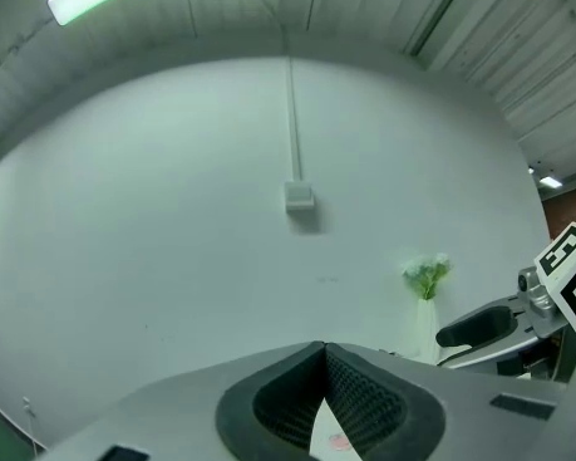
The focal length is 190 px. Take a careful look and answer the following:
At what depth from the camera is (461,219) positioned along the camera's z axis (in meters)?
0.623

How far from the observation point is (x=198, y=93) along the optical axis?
2.466ft

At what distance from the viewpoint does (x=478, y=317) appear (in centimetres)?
14.2

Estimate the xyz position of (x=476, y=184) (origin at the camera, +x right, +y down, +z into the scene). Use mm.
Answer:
(945, -270, 681)

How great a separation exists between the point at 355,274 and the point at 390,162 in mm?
477

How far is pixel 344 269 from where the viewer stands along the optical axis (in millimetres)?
562

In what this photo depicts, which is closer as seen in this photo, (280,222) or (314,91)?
(280,222)

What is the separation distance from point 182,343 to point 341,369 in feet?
2.006

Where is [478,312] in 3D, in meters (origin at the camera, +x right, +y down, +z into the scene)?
(0.228, 0.097, 0.146)

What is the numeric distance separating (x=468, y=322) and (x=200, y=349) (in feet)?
2.111

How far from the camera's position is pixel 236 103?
2.399ft

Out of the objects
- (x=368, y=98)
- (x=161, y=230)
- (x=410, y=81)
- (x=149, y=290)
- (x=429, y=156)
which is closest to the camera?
(x=149, y=290)

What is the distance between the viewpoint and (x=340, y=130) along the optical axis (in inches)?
27.84

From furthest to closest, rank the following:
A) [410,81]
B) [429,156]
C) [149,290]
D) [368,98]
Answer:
1. [410,81]
2. [368,98]
3. [429,156]
4. [149,290]

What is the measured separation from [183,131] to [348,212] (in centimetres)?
70.5

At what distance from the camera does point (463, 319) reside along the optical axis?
0.156 metres

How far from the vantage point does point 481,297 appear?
1.742 ft

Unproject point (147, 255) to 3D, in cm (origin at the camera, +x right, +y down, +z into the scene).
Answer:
(-46.1, 7.2, 56.3)

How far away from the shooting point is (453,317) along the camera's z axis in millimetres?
512

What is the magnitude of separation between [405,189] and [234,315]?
0.754 meters

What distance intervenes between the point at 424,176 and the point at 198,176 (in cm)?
87.8

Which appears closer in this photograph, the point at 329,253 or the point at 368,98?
the point at 329,253

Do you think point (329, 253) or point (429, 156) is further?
point (429, 156)
